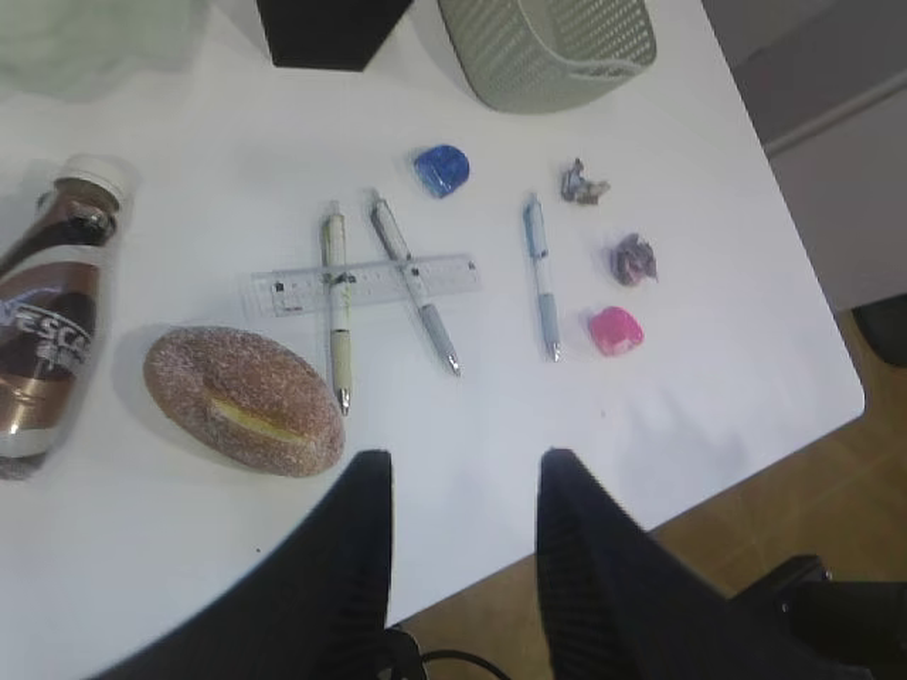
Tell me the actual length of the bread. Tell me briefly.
Probably 0.113 m.
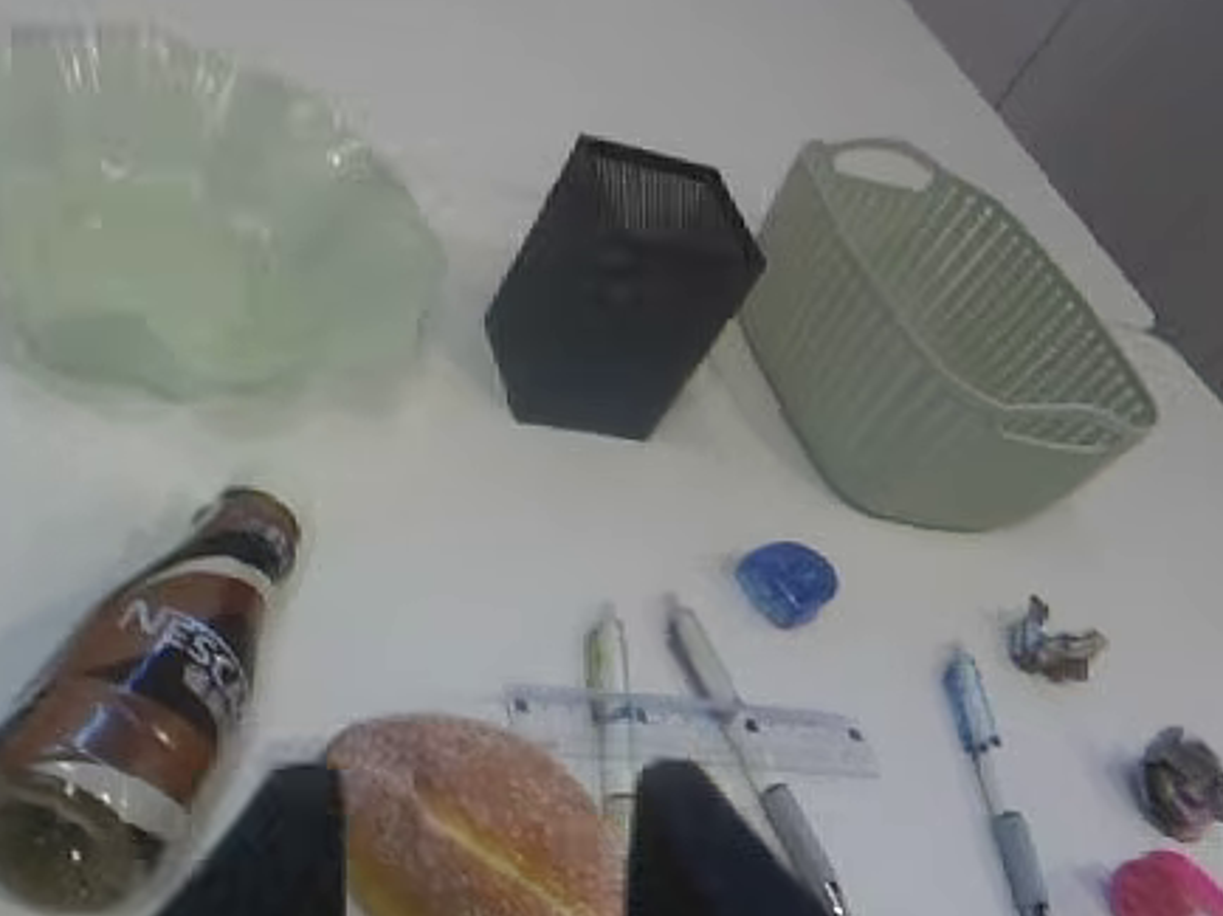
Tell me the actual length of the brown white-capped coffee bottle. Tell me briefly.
Probably 0.147 m.
